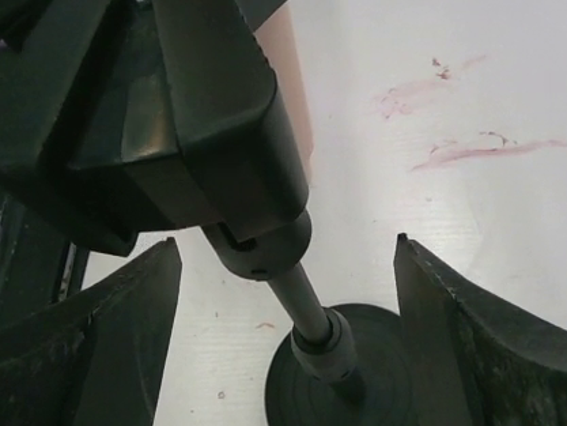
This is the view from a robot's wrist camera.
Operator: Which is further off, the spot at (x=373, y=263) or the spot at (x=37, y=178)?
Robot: The spot at (x=373, y=263)
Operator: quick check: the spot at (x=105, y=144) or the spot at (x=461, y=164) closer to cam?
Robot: The spot at (x=105, y=144)
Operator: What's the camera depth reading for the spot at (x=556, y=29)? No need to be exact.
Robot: 43 centimeters
